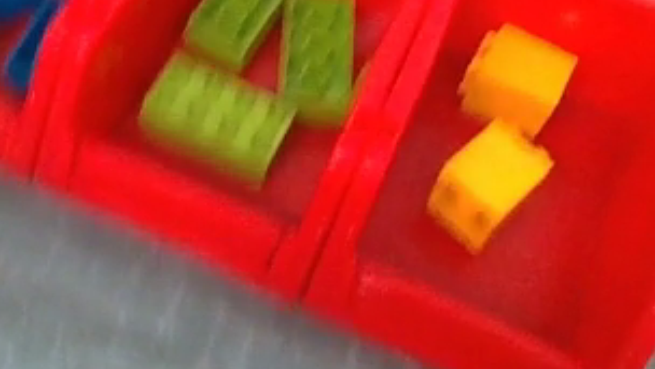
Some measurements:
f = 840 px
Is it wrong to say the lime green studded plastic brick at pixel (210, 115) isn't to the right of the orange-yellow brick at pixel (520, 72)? no
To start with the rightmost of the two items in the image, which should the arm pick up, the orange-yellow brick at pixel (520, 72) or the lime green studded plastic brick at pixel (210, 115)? the orange-yellow brick
